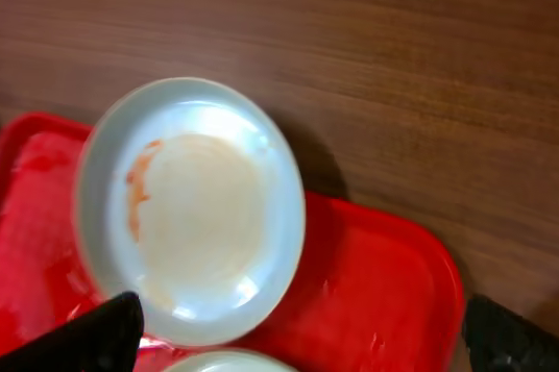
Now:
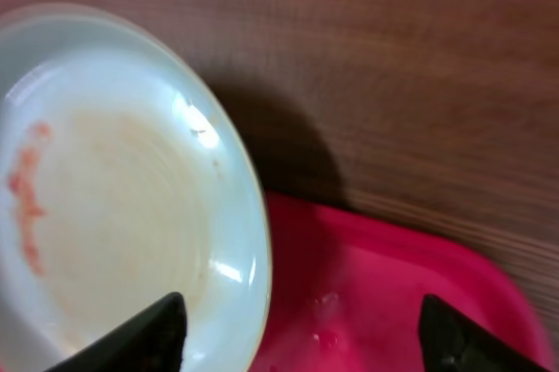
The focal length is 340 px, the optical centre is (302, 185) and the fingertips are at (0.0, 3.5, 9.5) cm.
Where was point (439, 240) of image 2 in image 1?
[402, 221]
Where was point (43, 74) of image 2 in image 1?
[164, 112]
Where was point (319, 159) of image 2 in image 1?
[332, 172]
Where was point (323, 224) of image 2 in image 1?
[334, 210]
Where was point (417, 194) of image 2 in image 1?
[391, 195]
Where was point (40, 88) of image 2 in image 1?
[160, 119]
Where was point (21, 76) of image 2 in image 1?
[150, 112]
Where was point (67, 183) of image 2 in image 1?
[167, 180]
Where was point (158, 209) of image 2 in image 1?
[229, 197]
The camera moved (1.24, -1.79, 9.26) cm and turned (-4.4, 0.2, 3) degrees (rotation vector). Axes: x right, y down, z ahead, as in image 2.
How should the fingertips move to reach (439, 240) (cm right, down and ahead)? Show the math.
Same point in image 1: (402, 221)
Lens distortion: small
Without the rotation = (402, 221) rotated by (4.4, -0.2, -3) degrees = (401, 190)
Parallax in y = 190 - 240 = -50 px
Pixels from centre = 190 - 185 = 5 px
Depth = (focal length · move down - pixels from centre · move ahead) / parallax = (340 · (-1.79) - 5 · 9.26) / (-50) = (-608.6 - 46.3) / (-50) = -654.9 / (-50) = 13.1 cm
Right of the camera = (x - centre x) · depth / focal length = (439 - 302) · 13.1 / 340 = 5.3 cm
Down from the camera = (y - centre y) · depth / focal length = (240 - 185) · 13.1 / 340 = 2.1 cm
Offset = (right, down, depth) - fingertips = (5.3, 2.1, 13.1) - (0.0, 3.5, 9.5) = (5.3, -1.4, 3.6) cm
Would closing now pinch that exact spot? no
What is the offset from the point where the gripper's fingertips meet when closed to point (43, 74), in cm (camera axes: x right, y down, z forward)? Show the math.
Same point in image 1: (164, 112)
Lens distortion: small
Without the rotation = (164, 112) rotated by (4.4, -0.2, -3) degrees = (156, 92)
Parallax in x = 156 - 43 = 113 px
Pixels from centre = 156 - 302 = -146 px
Depth = (focal length · move right - pixels from centre · move ahead) / parallax = (340 · 1.24 - (-146) · 9.26) / 113 = (421.6 - (-1351.96)) / 113 = 1773.56 / 113 = 15.7 cm
Right of the camera ≈ -12.1 cm
Down from the camera ≈ -5.2 cm
Offset = (right, down, depth) - fingertips = (-12.1, -5.2, 15.7) - (0.0, 3.5, 9.5) = (-12.1, -8.7, 6.2) cm
Would closing now pinch that exact spot? no
